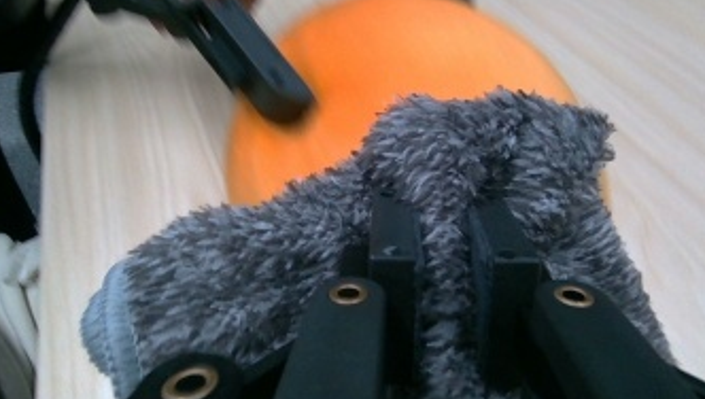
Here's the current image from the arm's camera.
What's the distance from my viewpoint to pixel (x=521, y=368) in meters?
=> 0.072 metres
In this picture, how far from the camera is the cloth at (x=311, y=245) in meters?
=> 0.087 metres
How far is it from pixel (x=463, y=164) over to the cloth at (x=311, y=245) in meters?
=> 0.032 metres
